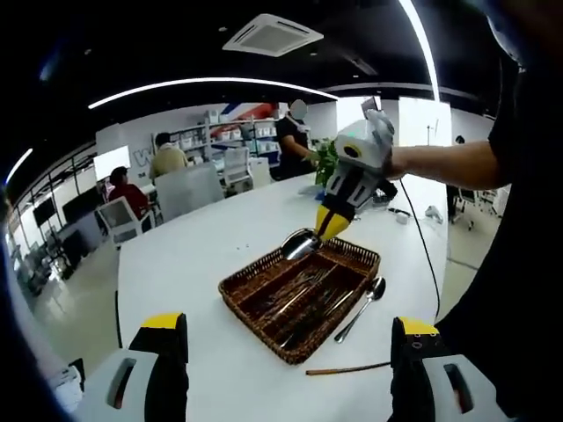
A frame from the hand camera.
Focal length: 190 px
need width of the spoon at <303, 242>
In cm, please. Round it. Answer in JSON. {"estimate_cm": 4}
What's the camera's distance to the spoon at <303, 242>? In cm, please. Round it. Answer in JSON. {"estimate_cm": 26}
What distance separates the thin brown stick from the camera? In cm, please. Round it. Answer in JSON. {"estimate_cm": 25}
